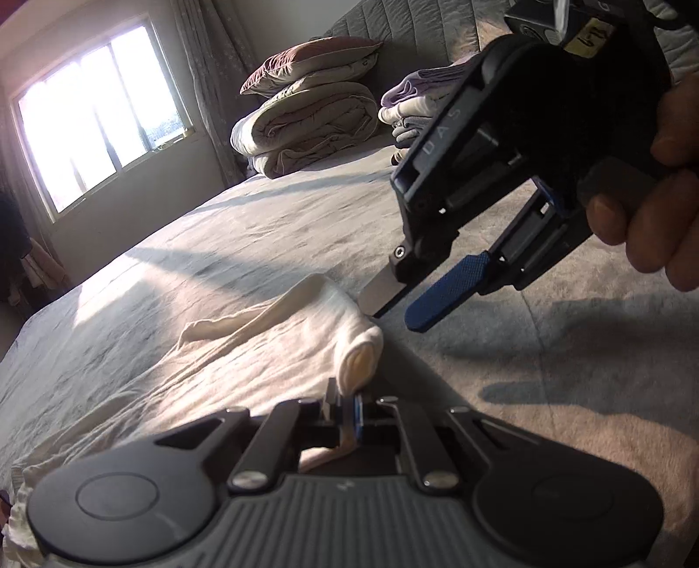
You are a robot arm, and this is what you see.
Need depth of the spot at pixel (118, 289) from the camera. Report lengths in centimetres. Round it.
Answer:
It's 65 cm away.
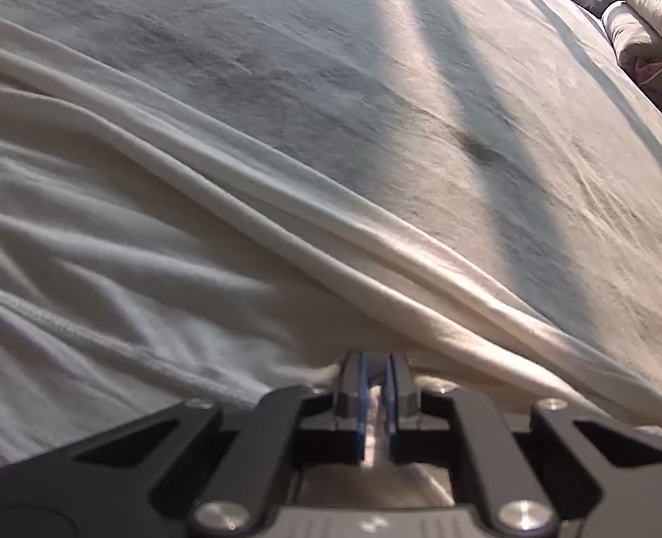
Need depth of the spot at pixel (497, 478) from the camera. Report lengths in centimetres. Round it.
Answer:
It's 7 cm away.
